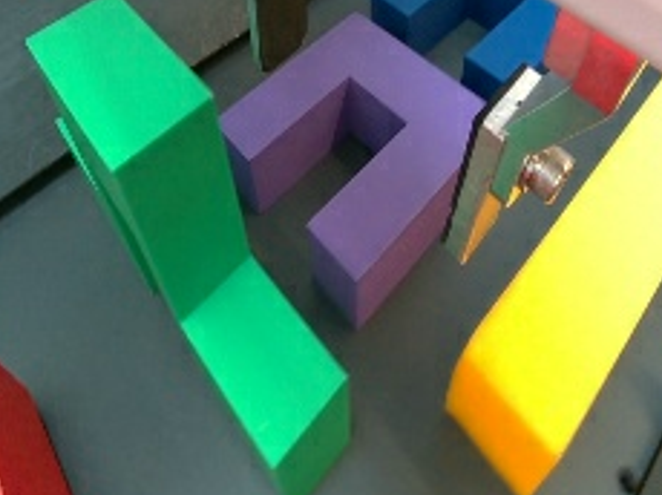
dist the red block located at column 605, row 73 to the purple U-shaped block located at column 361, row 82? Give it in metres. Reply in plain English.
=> The segment joining the red block located at column 605, row 73 and the purple U-shaped block located at column 361, row 82 has a length of 0.148 metres.
